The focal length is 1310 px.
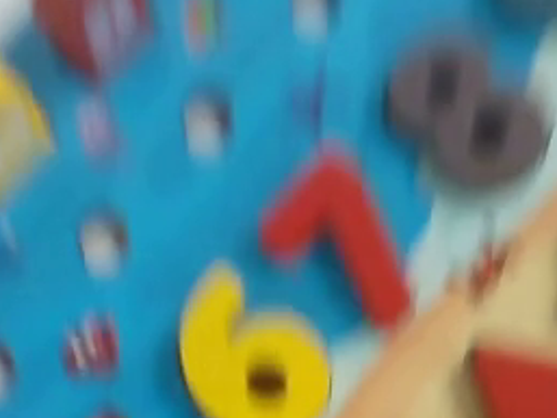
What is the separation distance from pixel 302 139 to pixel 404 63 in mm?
33

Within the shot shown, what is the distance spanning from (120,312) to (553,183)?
0.113 m

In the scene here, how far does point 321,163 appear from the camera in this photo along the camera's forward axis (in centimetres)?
33.7

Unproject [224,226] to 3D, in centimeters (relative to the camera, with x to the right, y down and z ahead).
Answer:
(-1.4, 0.4, 33.7)

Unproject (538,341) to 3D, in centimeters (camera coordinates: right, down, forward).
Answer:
(6.3, 3.2, 31.6)

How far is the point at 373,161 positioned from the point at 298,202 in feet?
0.073

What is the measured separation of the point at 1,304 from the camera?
33.7cm

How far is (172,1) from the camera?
1.186ft

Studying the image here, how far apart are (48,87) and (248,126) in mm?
56

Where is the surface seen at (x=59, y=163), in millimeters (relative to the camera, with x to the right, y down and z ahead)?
(-57, -12, 349)

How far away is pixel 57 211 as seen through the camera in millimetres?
344

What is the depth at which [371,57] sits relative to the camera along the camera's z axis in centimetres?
34.8

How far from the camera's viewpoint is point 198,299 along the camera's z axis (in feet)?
1.081

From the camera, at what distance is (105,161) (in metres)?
0.348

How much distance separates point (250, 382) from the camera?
0.325 metres

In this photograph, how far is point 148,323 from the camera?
330 mm
